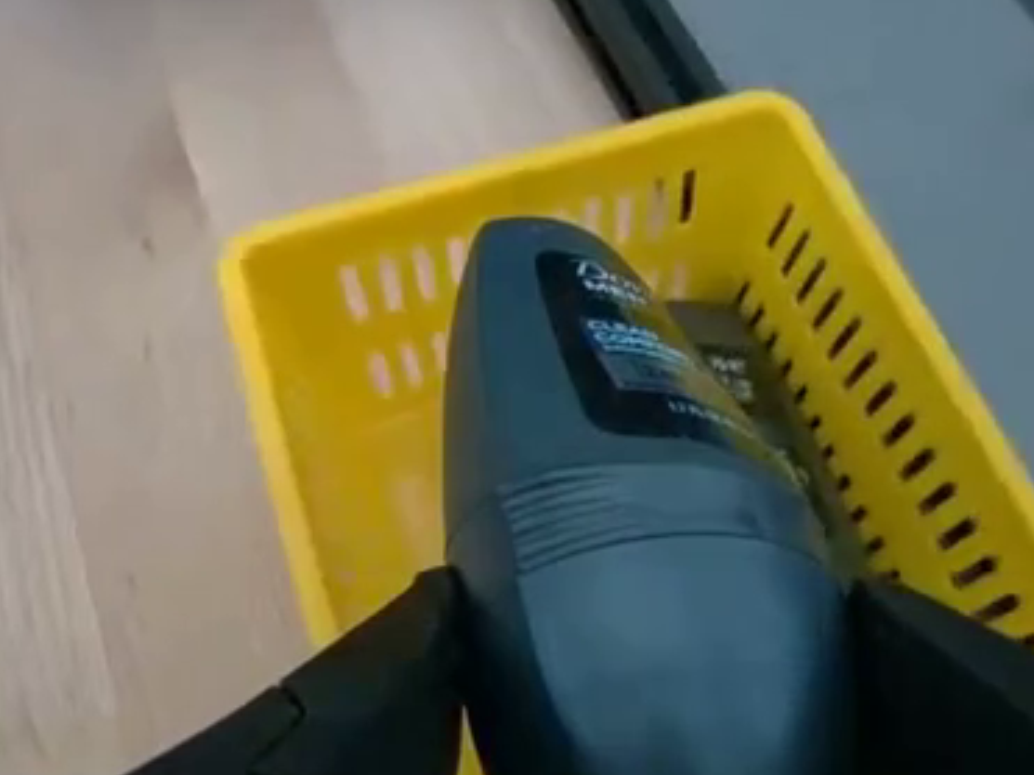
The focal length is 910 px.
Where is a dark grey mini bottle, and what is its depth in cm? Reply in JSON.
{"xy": [628, 547], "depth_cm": 9.1}
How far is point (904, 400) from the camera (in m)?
0.15
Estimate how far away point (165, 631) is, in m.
0.18
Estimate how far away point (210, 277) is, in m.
0.22
